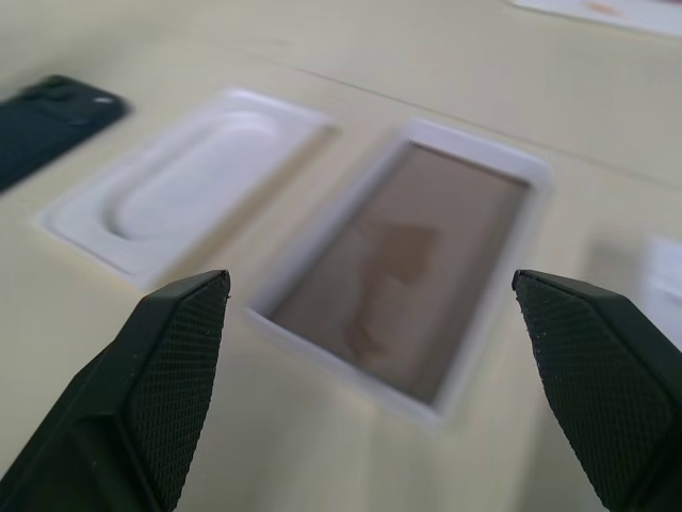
If you stretched a string from the spot at pixel (513, 250) straight to the spot at pixel (515, 285), how long would it be?
A. 115 millimetres
B. 71 millimetres
-> A
what is distance of the spot at pixel (513, 250) to the camera
A. 392 millimetres
B. 724 millimetres
C. 212 millimetres
D. 115 millimetres
-> C
Find the depth of the spot at pixel (441, 249).
A. 432 millimetres
B. 877 millimetres
C. 212 millimetres
-> C
